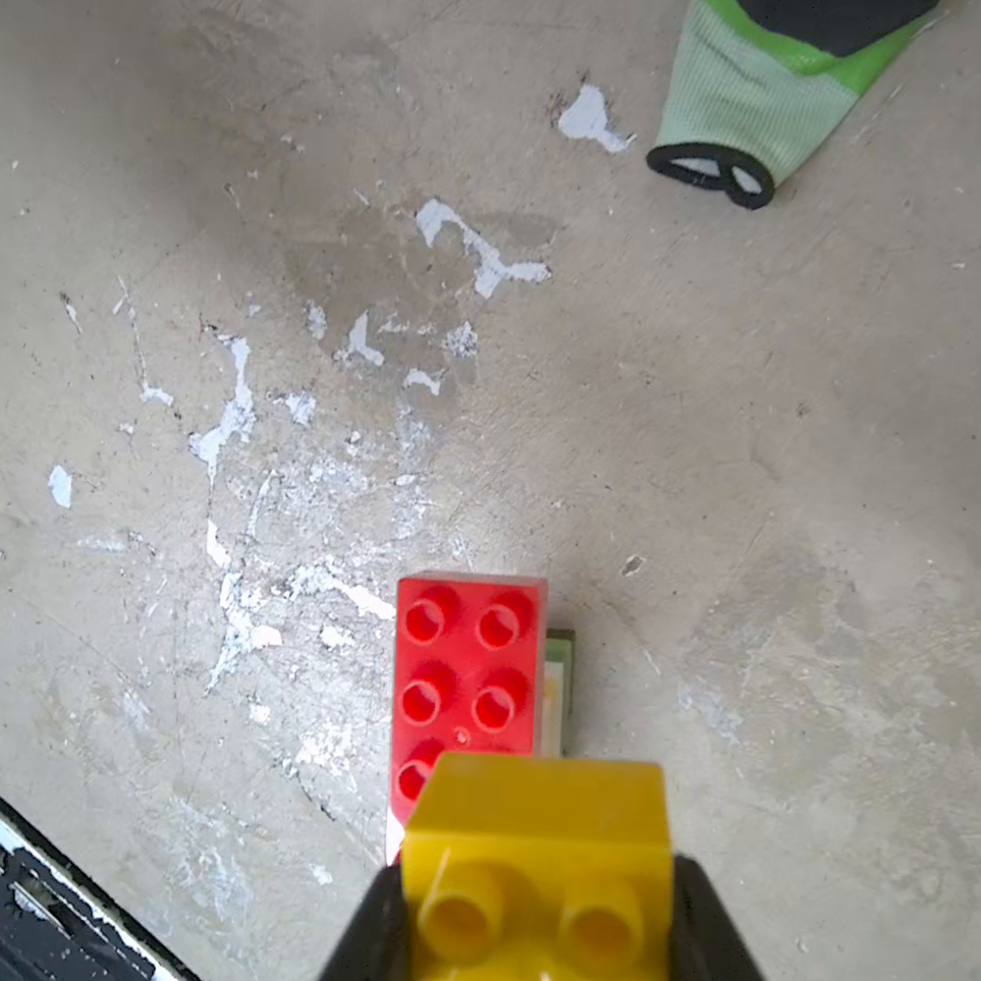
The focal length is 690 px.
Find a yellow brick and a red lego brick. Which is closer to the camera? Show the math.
Yellow brick: pixel (537, 840), depth: about 7.9 cm
Red lego brick: pixel (469, 620), depth: about 15.2 cm
Compare the depths: 7.9 < 15.2
Answer: yellow brick
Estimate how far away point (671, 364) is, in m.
0.275
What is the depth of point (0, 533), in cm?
31.4
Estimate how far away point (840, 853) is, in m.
0.270
